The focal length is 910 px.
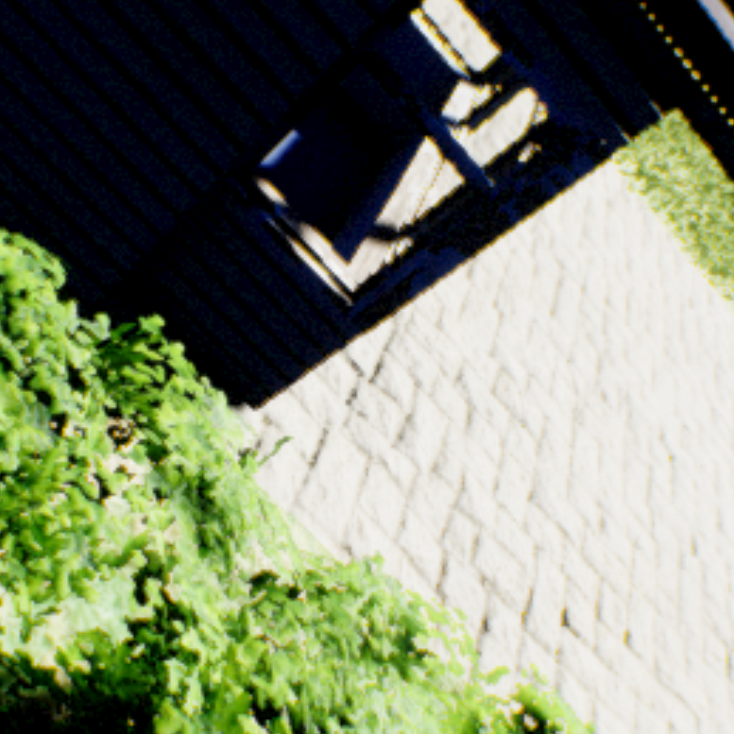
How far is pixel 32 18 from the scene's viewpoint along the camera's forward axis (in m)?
3.96

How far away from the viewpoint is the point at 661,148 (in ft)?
53.8

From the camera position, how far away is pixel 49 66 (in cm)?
407

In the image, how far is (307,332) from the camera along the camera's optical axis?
5.17 metres

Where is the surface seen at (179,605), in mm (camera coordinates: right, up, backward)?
(-520, -661, -2424)

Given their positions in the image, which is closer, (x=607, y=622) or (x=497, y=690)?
(x=497, y=690)

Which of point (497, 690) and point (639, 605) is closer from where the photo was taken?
point (497, 690)

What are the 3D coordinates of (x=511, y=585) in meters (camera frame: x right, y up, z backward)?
(1.04, -1.63, -6.68)

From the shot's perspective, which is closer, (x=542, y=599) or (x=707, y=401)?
(x=542, y=599)

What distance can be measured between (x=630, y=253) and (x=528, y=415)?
17.0 ft

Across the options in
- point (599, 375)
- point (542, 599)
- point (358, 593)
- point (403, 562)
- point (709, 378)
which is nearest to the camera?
point (358, 593)

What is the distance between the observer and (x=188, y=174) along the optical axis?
13.7 ft

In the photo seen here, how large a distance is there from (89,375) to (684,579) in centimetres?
757

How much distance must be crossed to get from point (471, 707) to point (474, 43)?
33.8 ft

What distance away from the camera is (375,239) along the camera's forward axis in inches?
221

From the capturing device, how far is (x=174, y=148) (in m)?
4.13

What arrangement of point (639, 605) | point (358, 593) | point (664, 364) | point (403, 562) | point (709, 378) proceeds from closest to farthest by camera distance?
point (358, 593) < point (403, 562) < point (639, 605) < point (664, 364) < point (709, 378)

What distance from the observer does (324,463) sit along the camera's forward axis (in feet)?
19.1

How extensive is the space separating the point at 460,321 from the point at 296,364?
3096mm

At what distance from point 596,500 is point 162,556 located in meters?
6.45

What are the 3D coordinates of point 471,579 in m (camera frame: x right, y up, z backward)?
(0.72, -1.52, -6.36)

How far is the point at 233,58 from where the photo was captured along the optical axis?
3833 mm

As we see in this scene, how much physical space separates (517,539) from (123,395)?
4.86 meters
